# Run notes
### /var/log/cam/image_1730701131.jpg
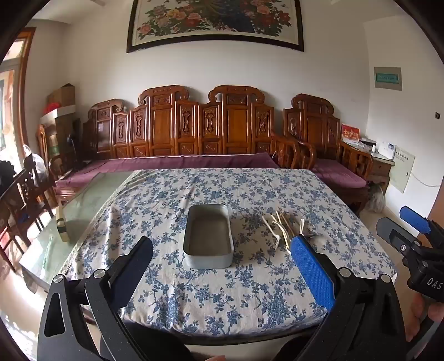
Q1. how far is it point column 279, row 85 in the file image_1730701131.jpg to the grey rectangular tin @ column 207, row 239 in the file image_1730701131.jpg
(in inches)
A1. 62.2 inches

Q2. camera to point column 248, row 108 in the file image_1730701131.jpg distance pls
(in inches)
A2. 56.4 inches

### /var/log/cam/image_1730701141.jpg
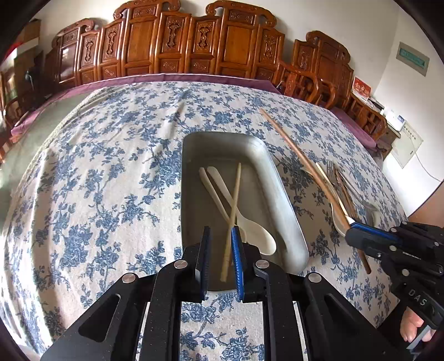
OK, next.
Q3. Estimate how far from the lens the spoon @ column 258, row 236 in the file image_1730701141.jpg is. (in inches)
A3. 7.8 inches

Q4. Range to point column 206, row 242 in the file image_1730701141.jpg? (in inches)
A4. 4.0 inches

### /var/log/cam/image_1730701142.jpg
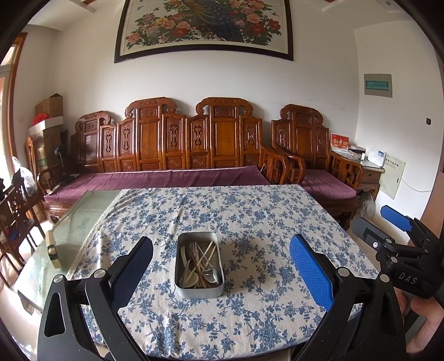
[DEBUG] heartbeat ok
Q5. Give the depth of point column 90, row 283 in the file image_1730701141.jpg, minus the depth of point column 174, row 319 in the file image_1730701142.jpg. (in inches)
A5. -6.8 inches

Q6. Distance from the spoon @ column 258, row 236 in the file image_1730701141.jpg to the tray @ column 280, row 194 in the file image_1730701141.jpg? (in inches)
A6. 2.3 inches

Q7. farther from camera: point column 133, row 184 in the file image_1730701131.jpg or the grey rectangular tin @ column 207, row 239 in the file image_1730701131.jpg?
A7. Point column 133, row 184 in the file image_1730701131.jpg

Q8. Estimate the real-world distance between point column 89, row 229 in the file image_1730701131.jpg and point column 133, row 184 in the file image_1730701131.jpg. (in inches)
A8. 13.9 inches

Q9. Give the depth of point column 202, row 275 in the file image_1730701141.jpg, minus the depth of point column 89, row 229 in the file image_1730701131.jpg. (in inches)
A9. -15.4 inches

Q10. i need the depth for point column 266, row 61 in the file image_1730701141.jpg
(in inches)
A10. 38.6 inches

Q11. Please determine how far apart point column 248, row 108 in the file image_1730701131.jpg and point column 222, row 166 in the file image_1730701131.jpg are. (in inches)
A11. 25.4 inches

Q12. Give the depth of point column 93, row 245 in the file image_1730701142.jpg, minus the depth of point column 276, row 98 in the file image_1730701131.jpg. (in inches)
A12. -37.6 inches

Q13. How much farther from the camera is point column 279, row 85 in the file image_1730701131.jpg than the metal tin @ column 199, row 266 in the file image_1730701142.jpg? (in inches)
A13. 36.2 inches

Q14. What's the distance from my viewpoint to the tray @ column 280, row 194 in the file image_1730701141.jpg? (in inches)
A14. 7.9 inches

